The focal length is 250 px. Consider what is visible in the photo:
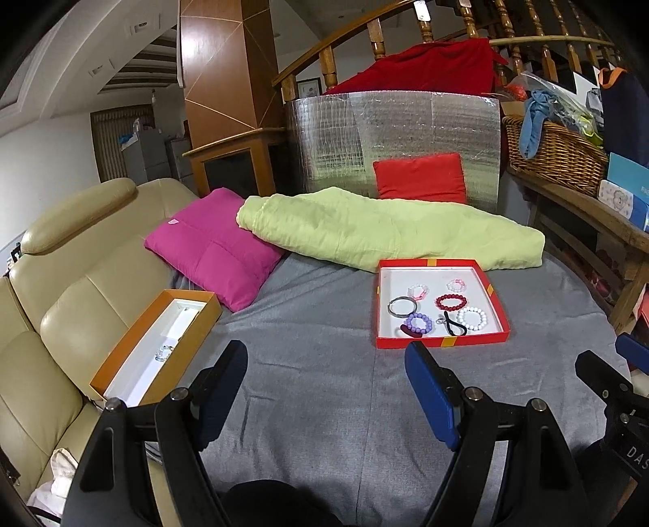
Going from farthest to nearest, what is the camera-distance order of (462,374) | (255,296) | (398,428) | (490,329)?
1. (255,296)
2. (490,329)
3. (462,374)
4. (398,428)

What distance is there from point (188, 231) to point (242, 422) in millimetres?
527

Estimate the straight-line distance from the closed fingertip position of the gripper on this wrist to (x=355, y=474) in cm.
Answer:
26.6

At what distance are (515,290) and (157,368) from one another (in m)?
0.876

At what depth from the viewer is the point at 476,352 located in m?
0.376

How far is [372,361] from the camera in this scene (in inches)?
16.25

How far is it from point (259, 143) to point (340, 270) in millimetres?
670

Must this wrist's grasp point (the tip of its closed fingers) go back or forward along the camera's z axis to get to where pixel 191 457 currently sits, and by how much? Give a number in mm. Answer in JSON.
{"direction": "back", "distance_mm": 82}

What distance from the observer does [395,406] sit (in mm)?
330

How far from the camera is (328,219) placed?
0.684m

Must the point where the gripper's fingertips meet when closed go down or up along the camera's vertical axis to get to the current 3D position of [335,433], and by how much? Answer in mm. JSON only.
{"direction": "down", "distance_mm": 192}

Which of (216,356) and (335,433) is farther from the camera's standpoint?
(216,356)

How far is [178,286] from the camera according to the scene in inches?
26.08

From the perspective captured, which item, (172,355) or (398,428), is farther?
(172,355)

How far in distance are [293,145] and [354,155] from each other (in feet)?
0.959

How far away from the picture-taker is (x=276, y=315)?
545mm

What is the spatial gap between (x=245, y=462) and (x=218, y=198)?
29.94 inches

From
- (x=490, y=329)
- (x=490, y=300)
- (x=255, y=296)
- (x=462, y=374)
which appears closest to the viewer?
(x=462, y=374)

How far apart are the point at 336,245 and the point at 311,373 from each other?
0.330 metres

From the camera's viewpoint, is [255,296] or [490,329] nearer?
[490,329]

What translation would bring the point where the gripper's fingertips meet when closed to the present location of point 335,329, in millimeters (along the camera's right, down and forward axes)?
(23, 68, 360)

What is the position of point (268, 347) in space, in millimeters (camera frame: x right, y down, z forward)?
(-109, 137, 472)

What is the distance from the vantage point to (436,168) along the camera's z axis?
36.72 inches

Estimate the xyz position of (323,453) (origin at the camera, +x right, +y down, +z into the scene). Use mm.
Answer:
(-1, 249, 289)

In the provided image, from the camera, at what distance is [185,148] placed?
364.1 cm

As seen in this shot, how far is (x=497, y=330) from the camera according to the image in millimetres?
397

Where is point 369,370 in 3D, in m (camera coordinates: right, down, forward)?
(0.077, 0.156, 0.396)
